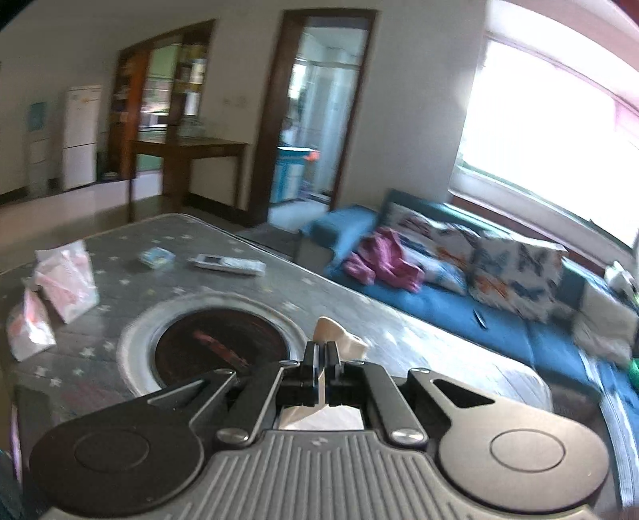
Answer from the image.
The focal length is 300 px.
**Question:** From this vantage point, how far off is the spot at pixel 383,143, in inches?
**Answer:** approx. 76.1 in

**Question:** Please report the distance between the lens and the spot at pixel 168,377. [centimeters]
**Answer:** approx. 38.6 cm

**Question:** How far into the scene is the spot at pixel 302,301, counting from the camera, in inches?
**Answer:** approx. 25.1 in

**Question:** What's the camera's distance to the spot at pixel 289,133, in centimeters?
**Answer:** approx. 375.3 cm

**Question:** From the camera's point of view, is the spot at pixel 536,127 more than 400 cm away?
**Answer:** nope

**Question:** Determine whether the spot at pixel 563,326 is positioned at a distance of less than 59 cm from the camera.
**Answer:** nope

